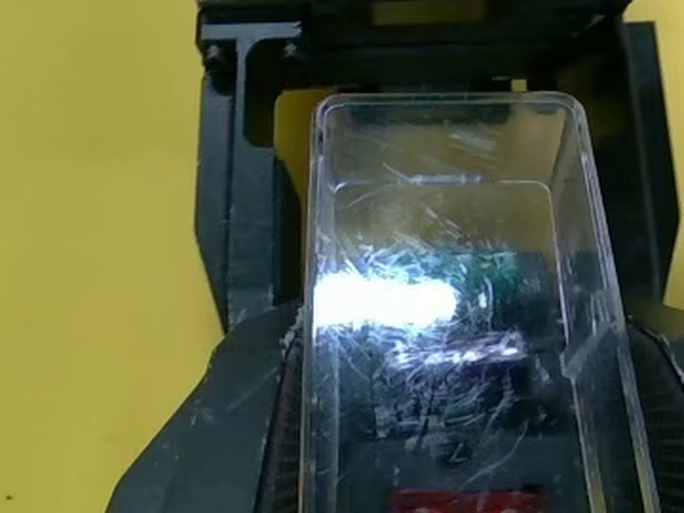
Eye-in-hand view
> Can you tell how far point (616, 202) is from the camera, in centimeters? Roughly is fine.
About 12 centimeters.
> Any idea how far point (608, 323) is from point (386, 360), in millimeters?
That's roughly 27 millimeters.
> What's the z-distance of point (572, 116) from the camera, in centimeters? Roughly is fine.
Around 11 centimeters.
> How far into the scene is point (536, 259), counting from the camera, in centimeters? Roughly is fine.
It's 10 centimeters away.
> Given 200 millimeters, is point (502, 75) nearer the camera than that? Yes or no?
Yes.
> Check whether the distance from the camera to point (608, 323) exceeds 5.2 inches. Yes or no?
No.
